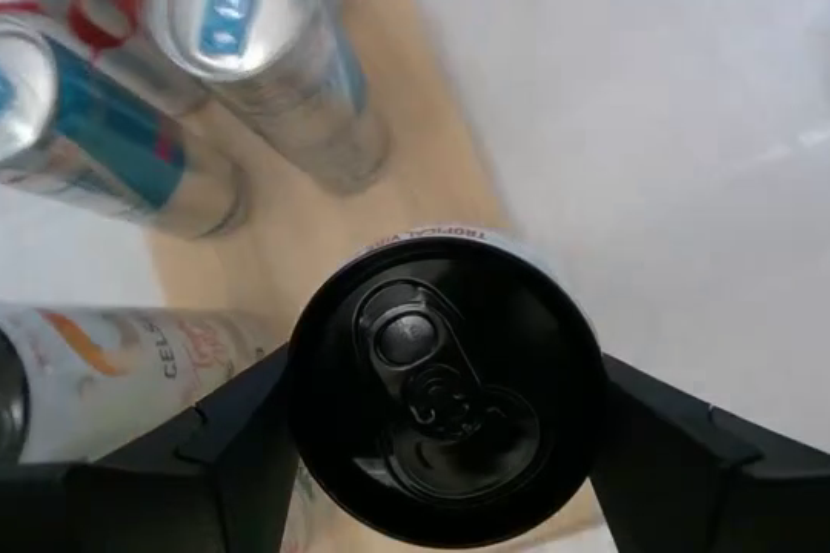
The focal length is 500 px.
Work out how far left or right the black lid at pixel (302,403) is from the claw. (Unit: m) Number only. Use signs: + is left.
0.027

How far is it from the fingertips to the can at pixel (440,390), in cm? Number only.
2.0

